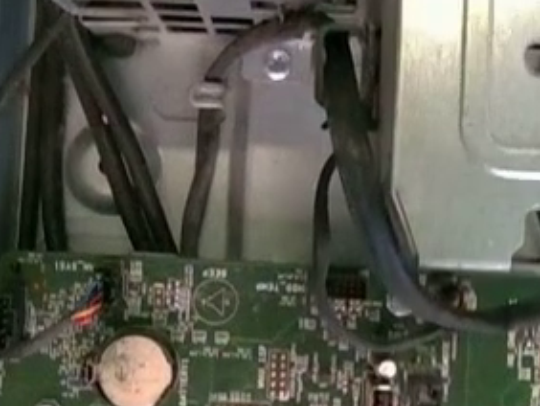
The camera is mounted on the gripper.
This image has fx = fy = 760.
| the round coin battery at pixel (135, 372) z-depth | 205 mm. |
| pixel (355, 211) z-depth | 138 mm. |
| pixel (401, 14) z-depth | 127 mm. |
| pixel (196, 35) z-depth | 215 mm. |
